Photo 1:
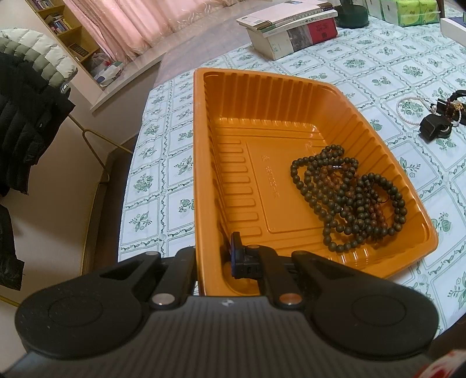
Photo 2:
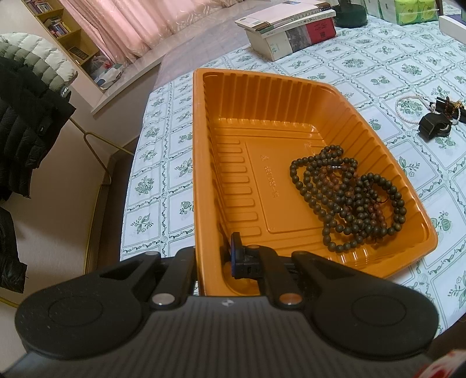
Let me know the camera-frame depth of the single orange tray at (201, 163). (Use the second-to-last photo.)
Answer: 14.8 centimeters
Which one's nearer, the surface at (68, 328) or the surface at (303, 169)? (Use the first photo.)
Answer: The surface at (68, 328)
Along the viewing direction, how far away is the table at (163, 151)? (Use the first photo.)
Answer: 43.4 centimeters
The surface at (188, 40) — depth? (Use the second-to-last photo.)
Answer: 102.4 centimeters
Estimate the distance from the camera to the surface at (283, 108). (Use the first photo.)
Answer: 28.7 centimeters
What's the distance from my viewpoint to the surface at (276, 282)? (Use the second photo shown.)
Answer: 6.9 centimeters
